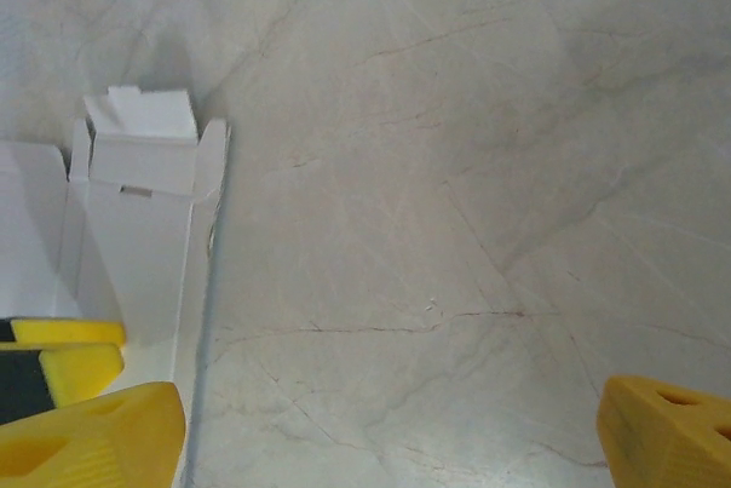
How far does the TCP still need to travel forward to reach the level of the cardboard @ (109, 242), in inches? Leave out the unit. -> 8.8
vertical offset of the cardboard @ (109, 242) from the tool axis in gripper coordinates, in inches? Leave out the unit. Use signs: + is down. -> 3.3
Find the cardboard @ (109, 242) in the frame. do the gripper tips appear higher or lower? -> lower
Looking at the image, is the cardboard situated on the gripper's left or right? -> left
